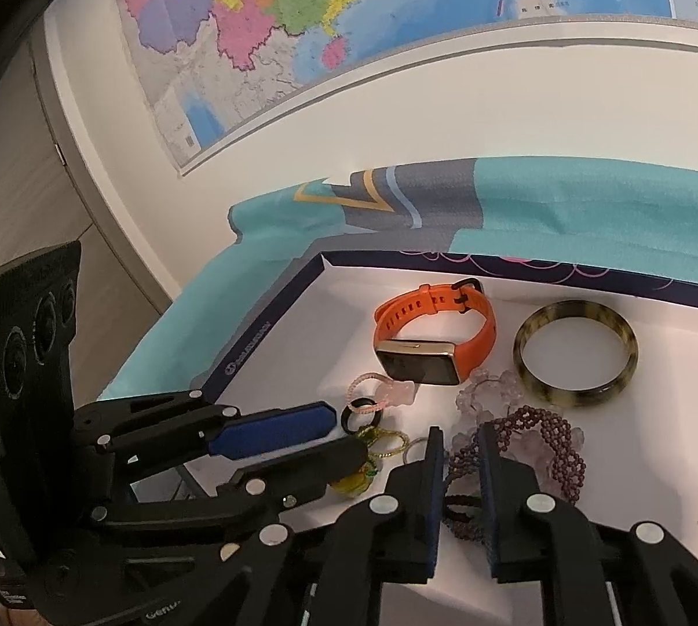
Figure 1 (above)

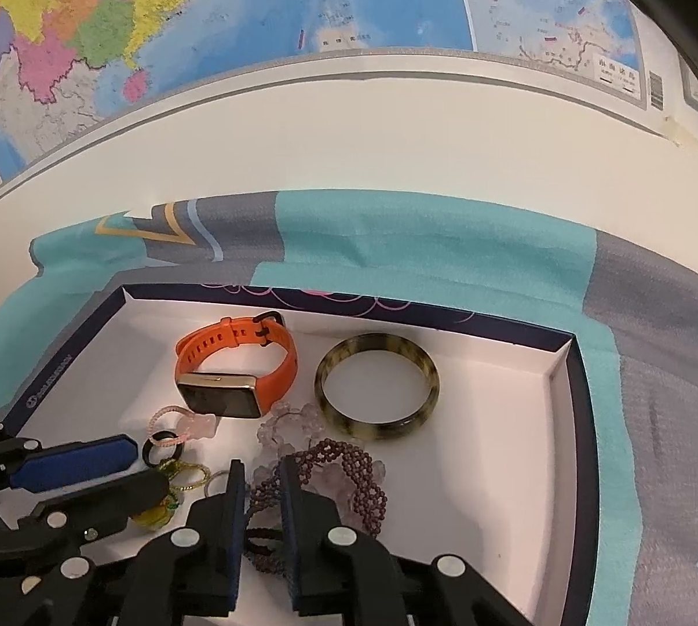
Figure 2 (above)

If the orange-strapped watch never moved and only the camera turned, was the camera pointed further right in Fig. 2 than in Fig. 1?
yes
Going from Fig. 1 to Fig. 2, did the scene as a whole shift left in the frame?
yes
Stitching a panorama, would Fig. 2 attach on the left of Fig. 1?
no
